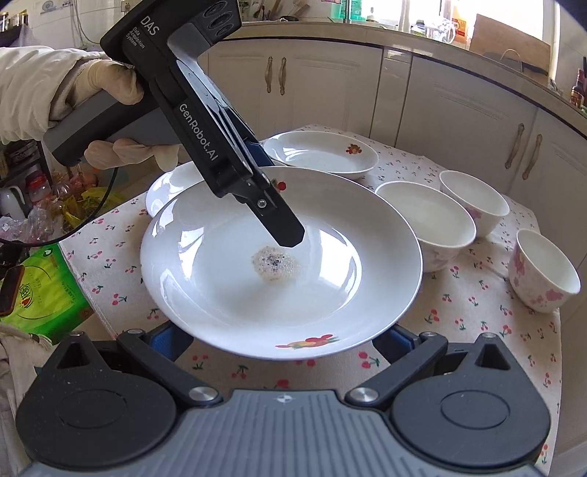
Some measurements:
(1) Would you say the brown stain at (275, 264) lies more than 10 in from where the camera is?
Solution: No.
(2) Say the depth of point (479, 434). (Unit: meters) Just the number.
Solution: 0.036
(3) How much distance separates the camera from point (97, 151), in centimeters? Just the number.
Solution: 15.6
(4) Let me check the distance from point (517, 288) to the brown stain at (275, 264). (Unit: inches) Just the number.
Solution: 10.4
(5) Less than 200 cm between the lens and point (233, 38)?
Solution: Yes.
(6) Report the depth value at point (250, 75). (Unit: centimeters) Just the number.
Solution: 88.5
